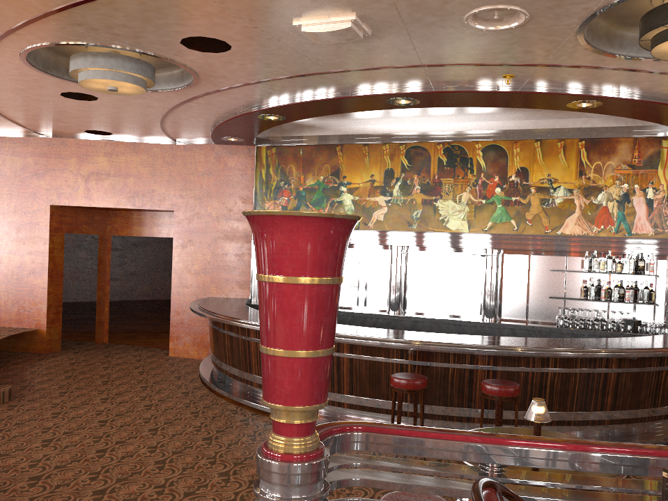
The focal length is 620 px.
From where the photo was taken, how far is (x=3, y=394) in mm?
7101

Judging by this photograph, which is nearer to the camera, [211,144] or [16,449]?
[16,449]

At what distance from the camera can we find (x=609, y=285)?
27.2ft

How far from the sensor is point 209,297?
10.1m

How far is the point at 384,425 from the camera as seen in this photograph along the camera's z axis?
2273 mm

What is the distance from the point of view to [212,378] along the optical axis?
8.33 meters

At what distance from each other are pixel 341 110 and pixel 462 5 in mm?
3144

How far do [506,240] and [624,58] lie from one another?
3.85 meters

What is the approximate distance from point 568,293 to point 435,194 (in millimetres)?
2342

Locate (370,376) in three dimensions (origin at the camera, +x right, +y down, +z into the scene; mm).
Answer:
(383, 1307, 6379)

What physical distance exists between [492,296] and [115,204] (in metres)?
6.24

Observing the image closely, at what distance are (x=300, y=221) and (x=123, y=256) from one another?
1970 centimetres

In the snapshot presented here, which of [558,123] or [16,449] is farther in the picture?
[558,123]

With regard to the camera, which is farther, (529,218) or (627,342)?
(529,218)

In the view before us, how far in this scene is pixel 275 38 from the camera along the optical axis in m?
5.06

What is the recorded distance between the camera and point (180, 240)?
10.4 meters

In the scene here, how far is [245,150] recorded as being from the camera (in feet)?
33.3

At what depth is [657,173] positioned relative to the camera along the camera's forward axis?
317 inches

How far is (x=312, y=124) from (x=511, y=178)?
309cm

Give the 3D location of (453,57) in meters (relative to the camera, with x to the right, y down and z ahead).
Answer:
(1.03, -1.66, 5.34)

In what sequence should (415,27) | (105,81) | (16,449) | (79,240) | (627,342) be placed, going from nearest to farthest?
(415,27) < (16,449) < (105,81) < (627,342) < (79,240)

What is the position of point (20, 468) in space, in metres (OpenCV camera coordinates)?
(-2.59, 1.80, 5.10)

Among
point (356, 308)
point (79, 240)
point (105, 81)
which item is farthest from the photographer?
point (79, 240)
